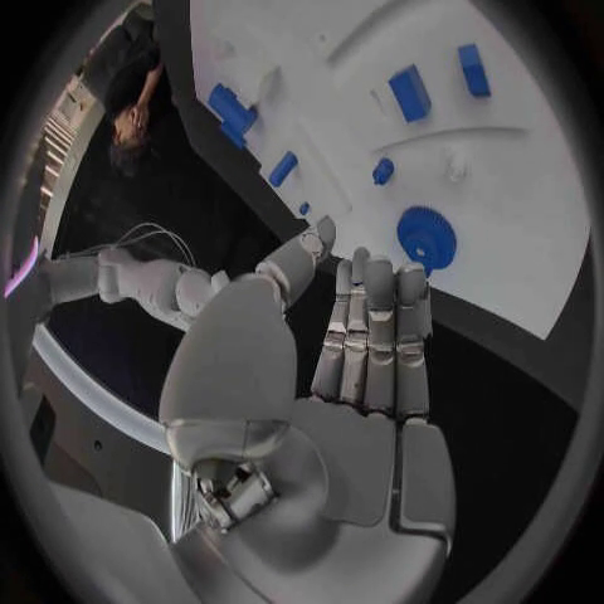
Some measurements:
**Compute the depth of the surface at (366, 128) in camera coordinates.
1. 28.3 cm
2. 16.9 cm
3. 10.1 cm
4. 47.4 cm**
3

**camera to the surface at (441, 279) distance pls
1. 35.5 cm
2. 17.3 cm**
2

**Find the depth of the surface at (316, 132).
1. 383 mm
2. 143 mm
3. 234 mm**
2

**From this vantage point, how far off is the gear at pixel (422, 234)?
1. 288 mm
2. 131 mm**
2

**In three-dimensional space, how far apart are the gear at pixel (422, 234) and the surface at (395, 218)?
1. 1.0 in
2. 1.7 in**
2

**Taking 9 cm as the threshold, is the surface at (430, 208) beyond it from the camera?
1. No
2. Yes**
2

